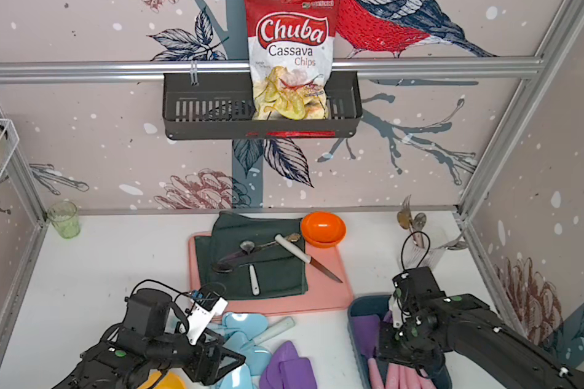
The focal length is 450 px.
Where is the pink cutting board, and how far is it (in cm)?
(329, 287), 106.7 cm
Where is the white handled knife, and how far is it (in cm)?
(281, 241), 114.0 cm
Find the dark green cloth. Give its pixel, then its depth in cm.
(238, 241), 115.6 cm
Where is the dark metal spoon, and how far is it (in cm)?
(225, 265), 110.2 cm
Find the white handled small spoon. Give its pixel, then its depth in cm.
(254, 280), 107.1 cm
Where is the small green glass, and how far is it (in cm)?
(63, 214), 118.6 cm
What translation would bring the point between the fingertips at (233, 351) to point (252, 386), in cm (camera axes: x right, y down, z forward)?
3.9, 9.1, 8.3
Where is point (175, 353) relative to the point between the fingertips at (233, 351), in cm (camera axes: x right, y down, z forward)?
-9.4, -1.8, -9.5
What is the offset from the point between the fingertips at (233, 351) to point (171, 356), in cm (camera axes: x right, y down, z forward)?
-10.0, -1.5, -9.9
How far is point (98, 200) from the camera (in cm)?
124.4
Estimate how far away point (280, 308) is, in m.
1.030
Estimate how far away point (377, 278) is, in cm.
108.4
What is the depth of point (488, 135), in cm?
111.4
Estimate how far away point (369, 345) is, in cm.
96.1
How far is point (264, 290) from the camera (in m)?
1.052
